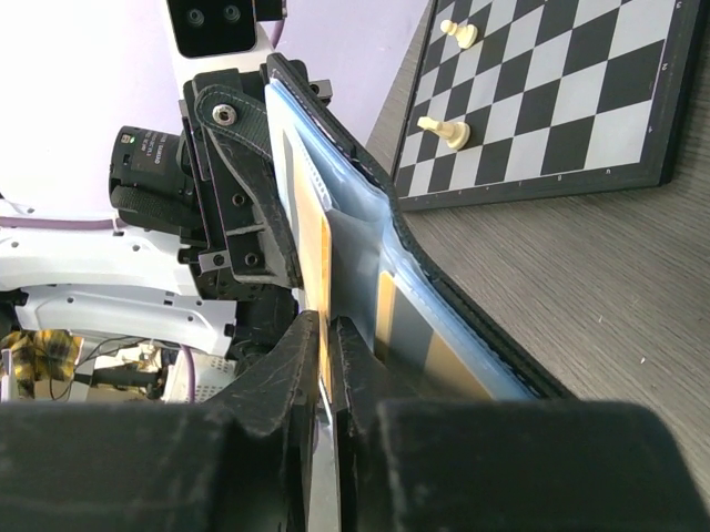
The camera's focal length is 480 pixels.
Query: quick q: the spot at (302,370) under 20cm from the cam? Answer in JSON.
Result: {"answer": true}
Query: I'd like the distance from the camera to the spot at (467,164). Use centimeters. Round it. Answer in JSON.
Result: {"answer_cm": 41}
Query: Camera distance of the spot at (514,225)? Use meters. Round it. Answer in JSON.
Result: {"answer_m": 0.37}
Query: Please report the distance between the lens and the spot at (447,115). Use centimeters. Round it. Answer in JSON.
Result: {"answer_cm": 46}
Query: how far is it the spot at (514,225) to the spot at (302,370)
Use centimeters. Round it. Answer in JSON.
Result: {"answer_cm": 31}
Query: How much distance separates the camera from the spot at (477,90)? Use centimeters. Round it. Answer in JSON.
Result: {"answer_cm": 42}
